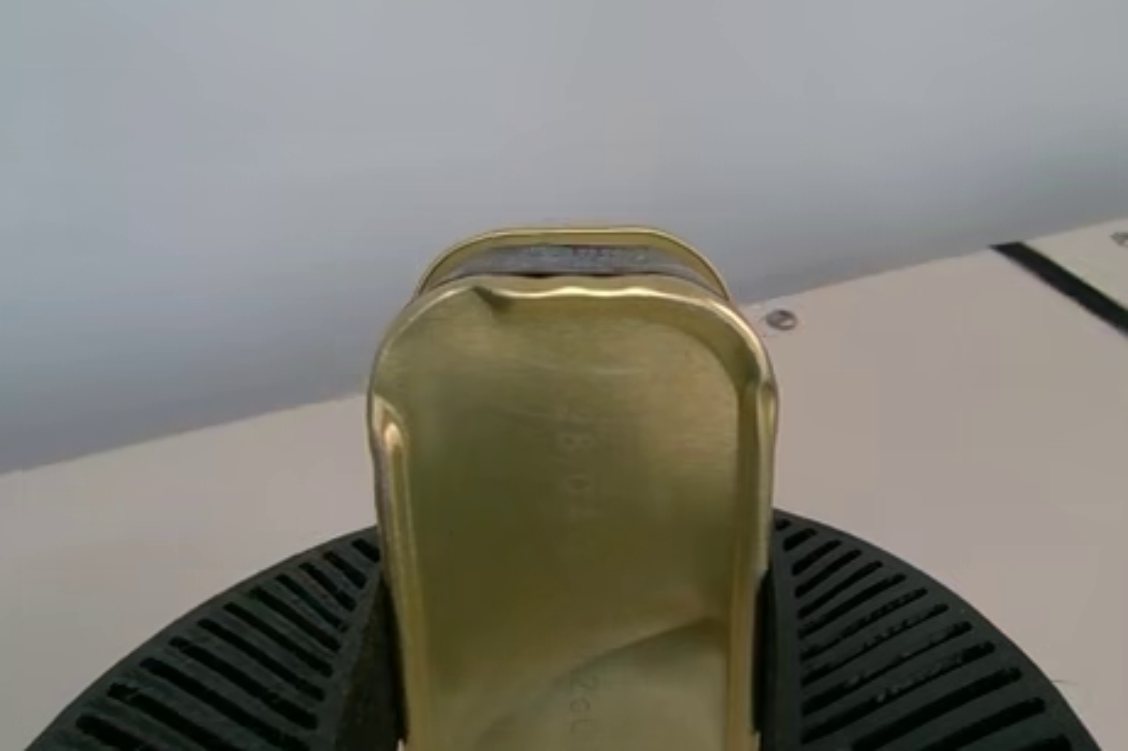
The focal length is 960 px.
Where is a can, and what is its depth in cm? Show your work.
Position in the image: (576, 402)
Edges: (387, 579), (763, 569)
Apparent size = sqrt((763 - 387)**2 + (579 - 569)**2) = 376 px
Real size ~ 4.5 cm
Depth = focal length * real size / apparent size = 960 * 4.5 / 376 = 11.5 cm
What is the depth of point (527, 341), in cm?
10.5
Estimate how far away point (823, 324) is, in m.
0.45
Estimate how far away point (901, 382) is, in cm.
42.5
